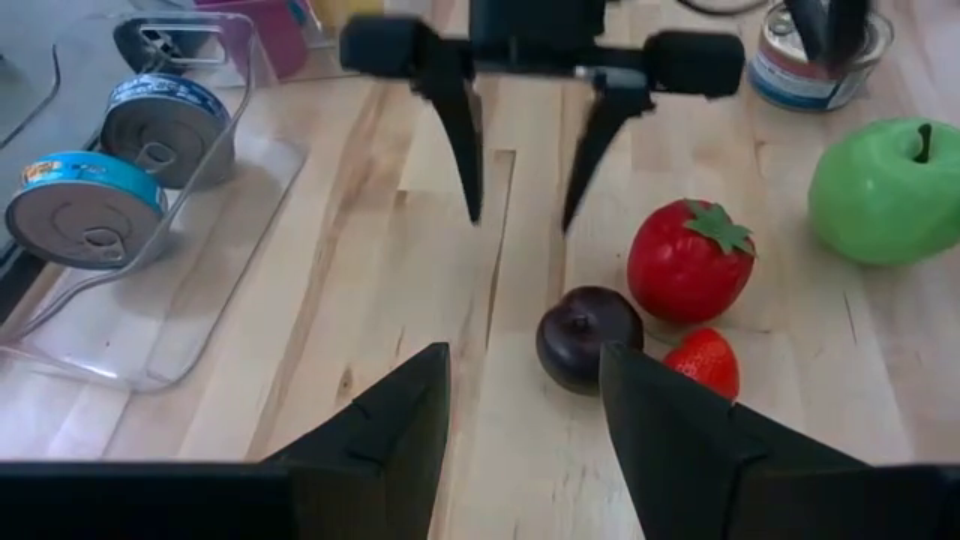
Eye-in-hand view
(1) Is the breadth of the tomato near (x=692, y=249) smaller than 3.9 cm?
Solution: No
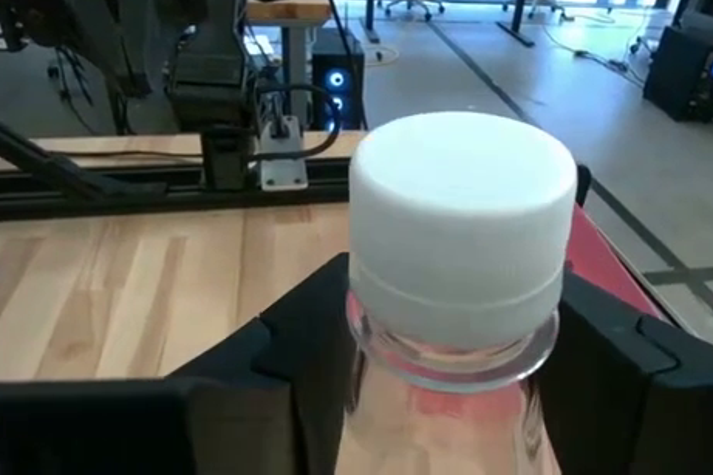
(2) Is the breadth of the white cap near (x=463, y=175) smaller than 1.2 cm?
Solution: No
